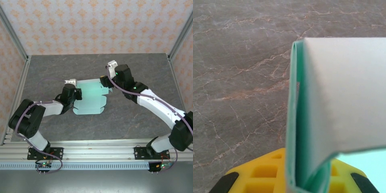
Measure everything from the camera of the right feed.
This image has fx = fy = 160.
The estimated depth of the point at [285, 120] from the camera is seventeen centimetres.
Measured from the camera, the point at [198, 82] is sixteen centimetres away.
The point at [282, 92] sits eighteen centimetres from the camera.
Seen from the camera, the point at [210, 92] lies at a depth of sixteen centimetres.
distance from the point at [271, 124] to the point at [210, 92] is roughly seven centimetres
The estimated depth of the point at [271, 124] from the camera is sixteen centimetres.
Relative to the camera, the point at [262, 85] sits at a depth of eighteen centimetres.
